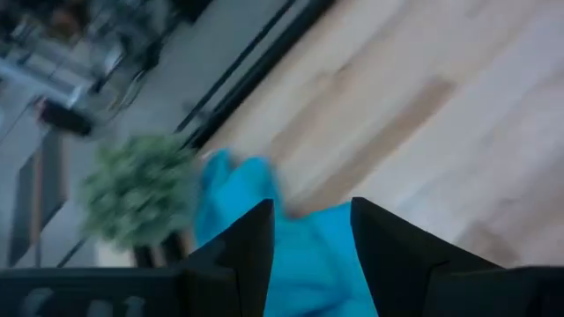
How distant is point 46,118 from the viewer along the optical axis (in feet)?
8.651

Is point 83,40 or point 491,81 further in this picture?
point 83,40

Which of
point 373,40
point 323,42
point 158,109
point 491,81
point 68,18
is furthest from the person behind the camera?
point 68,18

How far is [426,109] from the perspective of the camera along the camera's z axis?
0.283 metres

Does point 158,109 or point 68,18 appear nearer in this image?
point 158,109

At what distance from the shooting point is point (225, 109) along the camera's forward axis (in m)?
0.431

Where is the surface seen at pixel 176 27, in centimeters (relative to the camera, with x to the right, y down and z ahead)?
(-100.5, -124.6, 263.9)

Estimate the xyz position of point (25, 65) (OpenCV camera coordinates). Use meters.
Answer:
(-2.527, -0.937, 2.760)

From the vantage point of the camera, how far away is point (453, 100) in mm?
272

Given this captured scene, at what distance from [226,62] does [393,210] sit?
1969 millimetres

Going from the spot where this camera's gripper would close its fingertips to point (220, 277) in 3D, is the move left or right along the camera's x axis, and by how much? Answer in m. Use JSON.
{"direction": "left", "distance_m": 0.021}

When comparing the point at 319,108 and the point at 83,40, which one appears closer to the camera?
the point at 319,108

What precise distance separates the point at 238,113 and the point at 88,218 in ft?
0.770

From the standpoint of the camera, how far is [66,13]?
2.564m

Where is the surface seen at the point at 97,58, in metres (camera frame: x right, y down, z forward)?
(-1.932, -1.062, 2.913)

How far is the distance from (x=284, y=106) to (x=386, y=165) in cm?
16.6

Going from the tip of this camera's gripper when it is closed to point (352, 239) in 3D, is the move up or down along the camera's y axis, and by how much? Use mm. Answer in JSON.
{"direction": "down", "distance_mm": 56}

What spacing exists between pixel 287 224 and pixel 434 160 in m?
0.158

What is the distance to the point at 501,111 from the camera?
247 millimetres

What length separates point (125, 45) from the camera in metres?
2.732

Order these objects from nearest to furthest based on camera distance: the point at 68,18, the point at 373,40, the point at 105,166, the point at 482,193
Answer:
the point at 482,193 → the point at 105,166 → the point at 373,40 → the point at 68,18

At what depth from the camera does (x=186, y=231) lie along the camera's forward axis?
407 millimetres

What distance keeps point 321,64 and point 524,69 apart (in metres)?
0.214

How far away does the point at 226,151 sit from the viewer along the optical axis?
0.386 meters

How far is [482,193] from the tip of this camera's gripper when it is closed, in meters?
0.198

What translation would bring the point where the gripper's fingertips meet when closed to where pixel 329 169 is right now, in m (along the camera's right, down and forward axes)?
(0.039, -0.010, 0.209)

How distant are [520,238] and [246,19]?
7.217 ft
